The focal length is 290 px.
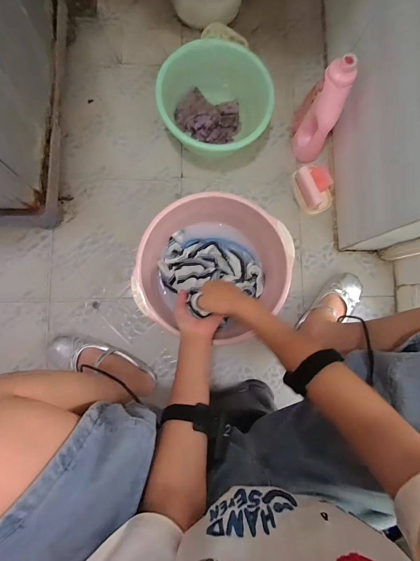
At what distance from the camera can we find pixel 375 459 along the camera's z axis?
0.283m

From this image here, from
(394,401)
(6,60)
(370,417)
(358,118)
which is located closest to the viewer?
(370,417)

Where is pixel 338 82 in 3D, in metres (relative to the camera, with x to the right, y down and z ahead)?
(0.264, -0.406, 0.591)

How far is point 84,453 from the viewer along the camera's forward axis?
27.9 centimetres

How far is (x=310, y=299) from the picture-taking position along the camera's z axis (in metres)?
0.736

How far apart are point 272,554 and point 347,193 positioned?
2.295ft

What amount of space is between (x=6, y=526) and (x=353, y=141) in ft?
2.722

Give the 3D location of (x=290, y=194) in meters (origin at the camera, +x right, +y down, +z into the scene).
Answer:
(0.210, -0.223, 0.755)

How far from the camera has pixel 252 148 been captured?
2.486ft

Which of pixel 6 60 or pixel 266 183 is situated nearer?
pixel 6 60

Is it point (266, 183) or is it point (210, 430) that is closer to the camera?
point (210, 430)

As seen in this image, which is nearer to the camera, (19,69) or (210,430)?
(210,430)

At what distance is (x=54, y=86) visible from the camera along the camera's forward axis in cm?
63.7

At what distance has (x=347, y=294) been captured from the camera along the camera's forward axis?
0.691 meters

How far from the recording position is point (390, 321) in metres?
0.439

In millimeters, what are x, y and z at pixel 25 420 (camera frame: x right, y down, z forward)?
(-178, 135, 279)

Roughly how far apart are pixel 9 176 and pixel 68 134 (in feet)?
0.906

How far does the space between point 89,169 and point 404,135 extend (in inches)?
26.40

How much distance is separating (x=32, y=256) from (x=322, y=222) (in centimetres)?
71.6

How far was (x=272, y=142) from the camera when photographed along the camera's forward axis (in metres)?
0.774

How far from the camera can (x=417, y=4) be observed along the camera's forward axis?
487mm

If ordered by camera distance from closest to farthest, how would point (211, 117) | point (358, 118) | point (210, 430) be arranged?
point (210, 430), point (358, 118), point (211, 117)

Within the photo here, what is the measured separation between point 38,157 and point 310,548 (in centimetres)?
72.8
